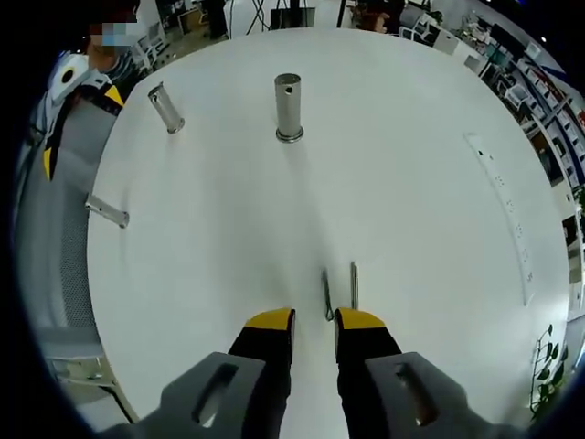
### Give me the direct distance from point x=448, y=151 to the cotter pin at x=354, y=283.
204mm

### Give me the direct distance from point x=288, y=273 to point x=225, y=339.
73mm

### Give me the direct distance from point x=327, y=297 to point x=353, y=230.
55mm

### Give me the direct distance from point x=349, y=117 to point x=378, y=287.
173mm

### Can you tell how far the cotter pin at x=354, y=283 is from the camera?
134mm

